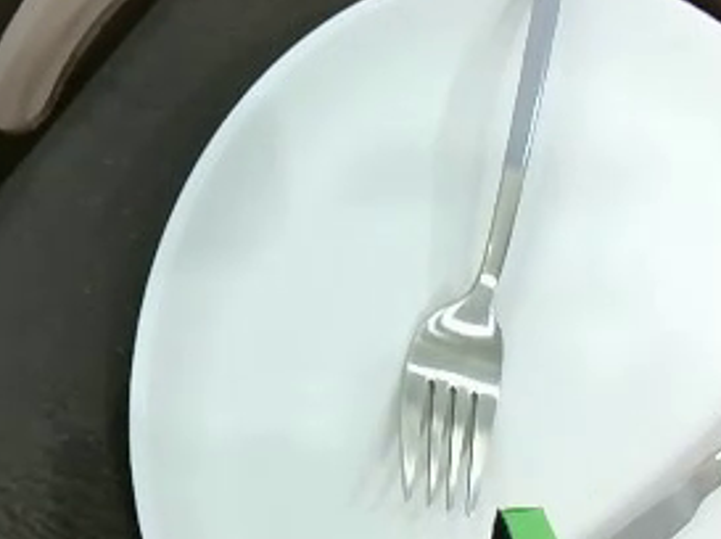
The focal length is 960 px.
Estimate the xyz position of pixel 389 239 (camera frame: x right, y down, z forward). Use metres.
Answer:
(0.008, -0.008, 0.249)

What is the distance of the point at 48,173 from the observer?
0.790ft

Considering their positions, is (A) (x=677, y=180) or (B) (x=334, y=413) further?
(A) (x=677, y=180)

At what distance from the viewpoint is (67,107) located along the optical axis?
0.244m

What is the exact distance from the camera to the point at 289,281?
239 millimetres

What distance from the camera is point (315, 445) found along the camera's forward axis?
9.48 inches

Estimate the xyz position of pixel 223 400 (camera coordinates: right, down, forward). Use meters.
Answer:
(-0.033, 0.032, 0.230)

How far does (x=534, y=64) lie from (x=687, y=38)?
60mm

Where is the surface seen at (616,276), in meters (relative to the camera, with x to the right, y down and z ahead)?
(0.075, 0.002, 0.272)

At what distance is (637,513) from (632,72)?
13.0 cm

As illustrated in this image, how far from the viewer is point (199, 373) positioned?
0.747 feet

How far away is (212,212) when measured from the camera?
23.1 centimetres

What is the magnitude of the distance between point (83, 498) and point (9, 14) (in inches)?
4.85

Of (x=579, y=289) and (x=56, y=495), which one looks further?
(x=579, y=289)

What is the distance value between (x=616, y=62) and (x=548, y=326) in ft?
0.267

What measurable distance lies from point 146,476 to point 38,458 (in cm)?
3.3

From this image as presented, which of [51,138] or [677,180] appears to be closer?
[51,138]

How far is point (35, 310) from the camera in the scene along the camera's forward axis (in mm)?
235

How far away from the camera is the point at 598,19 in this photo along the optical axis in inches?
10.68

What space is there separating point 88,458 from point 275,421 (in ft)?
0.162

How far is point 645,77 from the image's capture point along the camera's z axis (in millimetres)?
278
